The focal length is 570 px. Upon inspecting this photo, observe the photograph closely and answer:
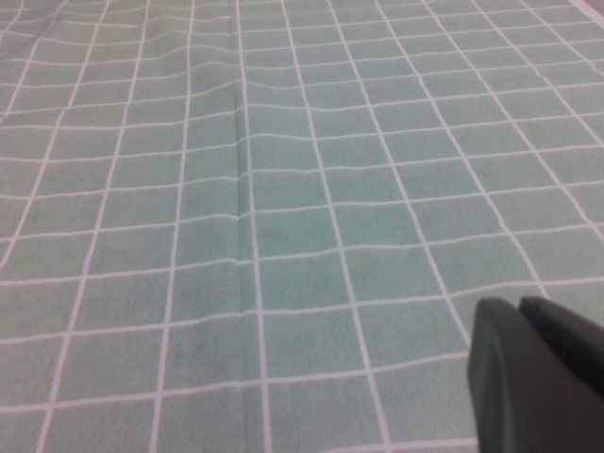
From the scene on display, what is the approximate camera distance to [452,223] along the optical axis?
1.099 feet

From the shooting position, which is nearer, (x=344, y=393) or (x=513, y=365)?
(x=513, y=365)

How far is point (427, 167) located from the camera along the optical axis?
14.87 inches

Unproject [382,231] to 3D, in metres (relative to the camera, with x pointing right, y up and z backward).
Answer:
(0.051, 0.001, -0.332)

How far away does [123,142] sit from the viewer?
41.6cm

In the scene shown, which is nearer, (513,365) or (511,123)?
(513,365)

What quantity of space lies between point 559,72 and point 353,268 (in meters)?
0.287

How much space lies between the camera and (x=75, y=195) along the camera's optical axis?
37.1cm

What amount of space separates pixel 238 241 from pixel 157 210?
0.062 m

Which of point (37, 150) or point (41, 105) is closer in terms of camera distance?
point (37, 150)

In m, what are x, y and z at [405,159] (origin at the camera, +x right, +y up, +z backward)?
(0.075, 0.049, -0.385)

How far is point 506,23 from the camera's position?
1.799 feet

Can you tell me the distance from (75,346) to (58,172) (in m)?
0.158

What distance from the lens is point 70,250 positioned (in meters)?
0.331

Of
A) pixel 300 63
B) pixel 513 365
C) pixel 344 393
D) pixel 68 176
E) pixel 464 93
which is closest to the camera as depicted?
pixel 513 365

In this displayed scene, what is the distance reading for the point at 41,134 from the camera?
42.8 centimetres

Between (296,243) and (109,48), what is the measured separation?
13.01 inches

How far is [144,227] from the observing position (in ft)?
1.129

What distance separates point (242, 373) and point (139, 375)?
48 millimetres

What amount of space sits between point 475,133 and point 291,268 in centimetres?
18.4

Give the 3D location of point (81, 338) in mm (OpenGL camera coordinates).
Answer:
(-105, -52, -283)

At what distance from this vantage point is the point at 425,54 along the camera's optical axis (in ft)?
1.658

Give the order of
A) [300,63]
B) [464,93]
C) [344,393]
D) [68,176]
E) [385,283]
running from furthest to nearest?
[300,63] → [464,93] → [68,176] → [385,283] → [344,393]
